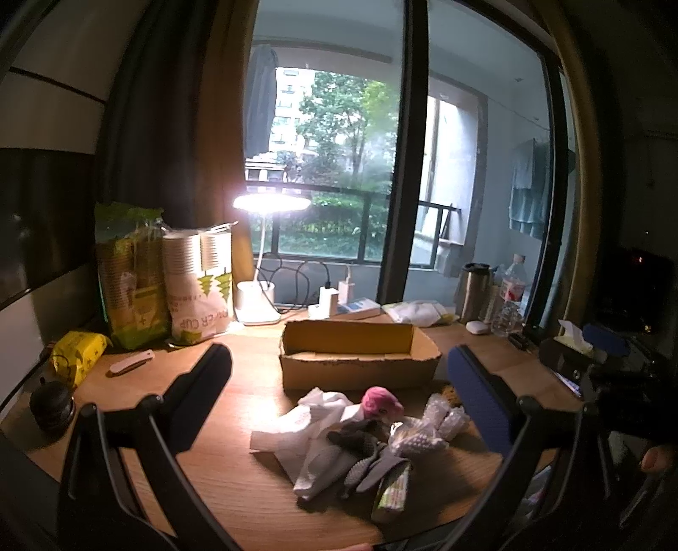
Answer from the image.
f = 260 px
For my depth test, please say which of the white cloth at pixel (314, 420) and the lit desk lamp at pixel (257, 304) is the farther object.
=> lit desk lamp
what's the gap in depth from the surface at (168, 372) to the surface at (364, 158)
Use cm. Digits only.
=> 40.5
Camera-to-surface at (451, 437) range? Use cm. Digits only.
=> 28.0
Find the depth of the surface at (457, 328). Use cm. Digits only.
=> 64.8
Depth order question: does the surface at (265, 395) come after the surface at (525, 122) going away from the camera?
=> no
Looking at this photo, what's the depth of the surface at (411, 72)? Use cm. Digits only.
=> 62.6
